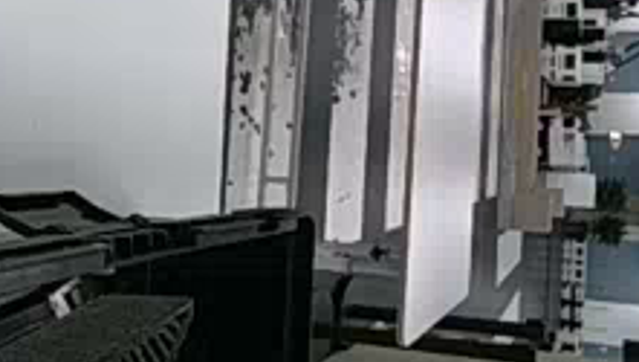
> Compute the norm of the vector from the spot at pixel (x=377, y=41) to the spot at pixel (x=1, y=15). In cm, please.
272.2 centimeters
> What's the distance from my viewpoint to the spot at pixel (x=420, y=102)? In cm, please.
124.6 centimeters
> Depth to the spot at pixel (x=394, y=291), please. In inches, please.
136.7 inches
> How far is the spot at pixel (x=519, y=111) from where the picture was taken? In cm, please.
680.7 centimeters
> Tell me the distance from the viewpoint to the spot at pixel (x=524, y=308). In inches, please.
342.0 inches
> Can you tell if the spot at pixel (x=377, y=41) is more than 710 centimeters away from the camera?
no
